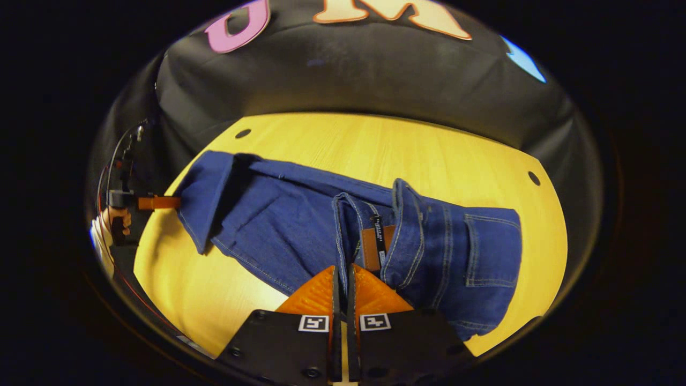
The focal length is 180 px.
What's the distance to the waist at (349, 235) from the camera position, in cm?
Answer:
Roughly 15.4 centimetres
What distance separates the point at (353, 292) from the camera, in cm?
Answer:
Roughly 9.2 centimetres
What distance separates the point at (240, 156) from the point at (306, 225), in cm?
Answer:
Roughly 17.5 centimetres
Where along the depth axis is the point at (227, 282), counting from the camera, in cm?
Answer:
Roughly 16.9 centimetres
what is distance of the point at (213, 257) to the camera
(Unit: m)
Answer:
Roughly 0.192 metres
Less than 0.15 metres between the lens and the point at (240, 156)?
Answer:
No
